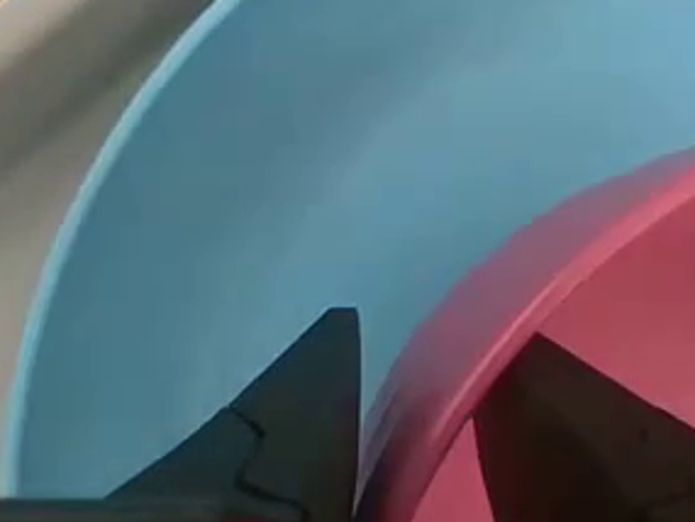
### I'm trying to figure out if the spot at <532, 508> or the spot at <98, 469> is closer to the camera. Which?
The spot at <532, 508>.

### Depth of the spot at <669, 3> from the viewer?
About 0.170m.

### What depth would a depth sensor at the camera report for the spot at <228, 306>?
About 0.161m.

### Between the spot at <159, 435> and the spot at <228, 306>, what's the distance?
About 0.028m.

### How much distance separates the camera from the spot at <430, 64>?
About 0.161m.

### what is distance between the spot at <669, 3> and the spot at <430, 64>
About 0.056m.

